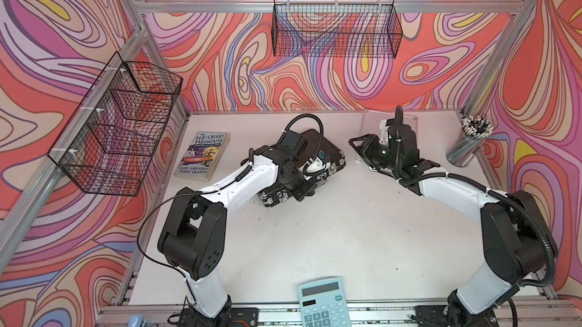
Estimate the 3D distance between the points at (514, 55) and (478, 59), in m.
0.117
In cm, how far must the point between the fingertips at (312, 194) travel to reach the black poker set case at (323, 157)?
14.4
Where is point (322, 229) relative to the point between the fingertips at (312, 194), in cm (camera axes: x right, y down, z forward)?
3.0, 11.3, 2.2
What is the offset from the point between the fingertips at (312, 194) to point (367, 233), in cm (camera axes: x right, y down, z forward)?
16.8, 12.3, 1.6
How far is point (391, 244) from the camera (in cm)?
88.4
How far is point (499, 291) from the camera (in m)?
0.544
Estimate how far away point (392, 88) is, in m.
1.180
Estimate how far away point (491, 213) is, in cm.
47.6
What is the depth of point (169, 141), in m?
1.162
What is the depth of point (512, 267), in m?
0.464
